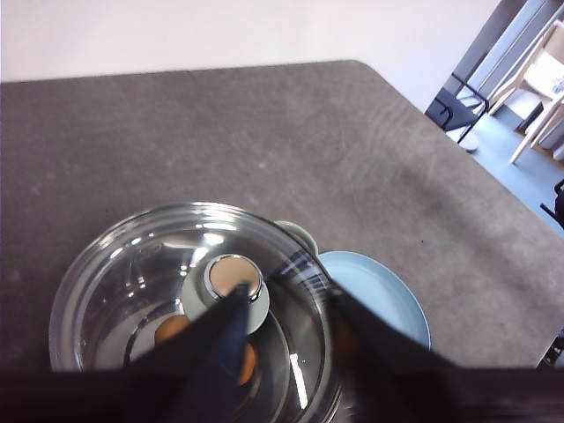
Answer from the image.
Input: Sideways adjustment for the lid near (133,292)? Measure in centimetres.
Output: 14.1 cm left.
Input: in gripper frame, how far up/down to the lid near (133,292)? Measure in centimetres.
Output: Move the gripper 12.5 cm down.
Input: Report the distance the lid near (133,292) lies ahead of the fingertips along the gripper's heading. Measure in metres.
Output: 0.202 m from the fingertips.
